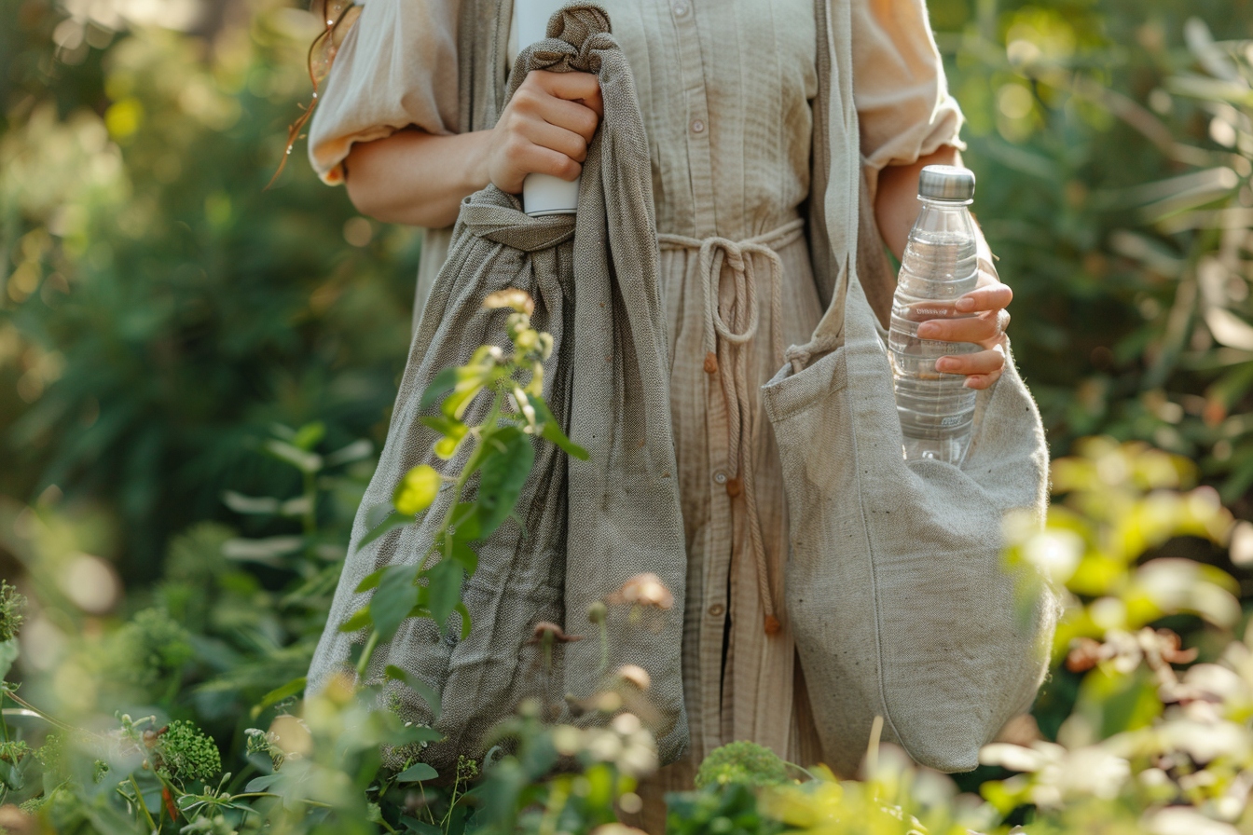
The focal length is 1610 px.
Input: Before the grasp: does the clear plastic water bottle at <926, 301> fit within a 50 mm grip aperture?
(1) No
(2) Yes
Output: (1)
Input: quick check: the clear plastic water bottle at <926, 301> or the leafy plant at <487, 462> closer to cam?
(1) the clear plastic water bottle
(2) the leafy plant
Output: (2)
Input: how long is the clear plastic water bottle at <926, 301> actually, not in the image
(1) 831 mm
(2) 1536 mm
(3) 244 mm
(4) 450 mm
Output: (3)
